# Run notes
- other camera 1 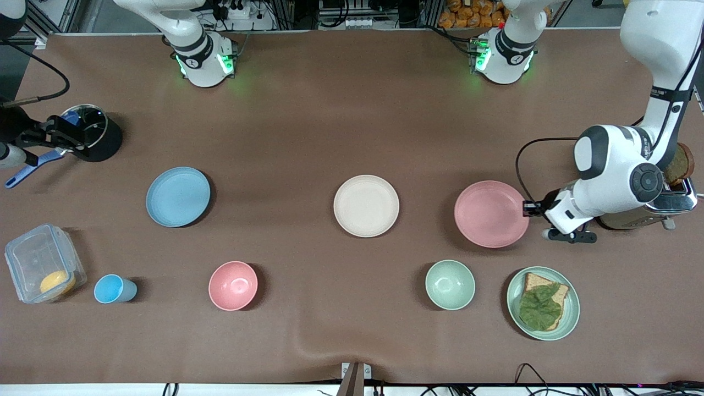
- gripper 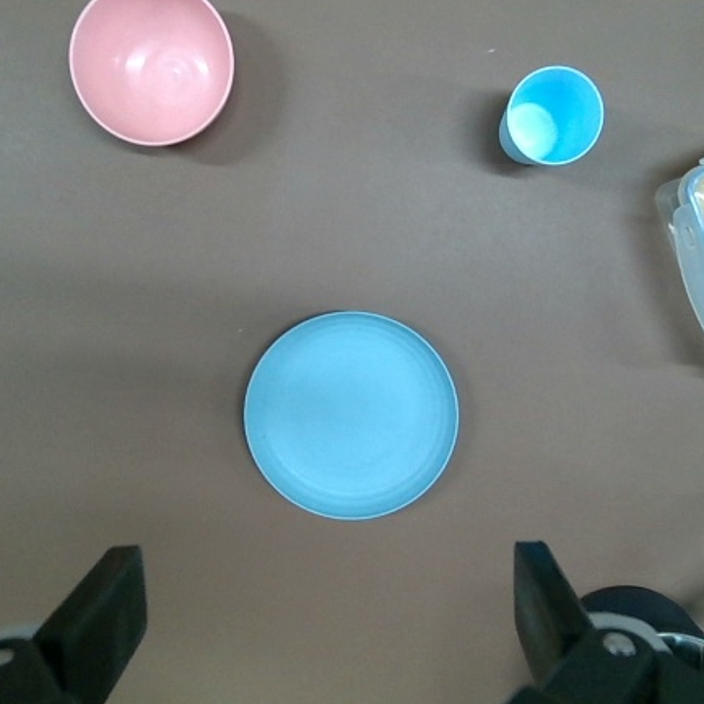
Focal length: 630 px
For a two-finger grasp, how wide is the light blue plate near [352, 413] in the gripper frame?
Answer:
Approximately 20.6 centimetres.
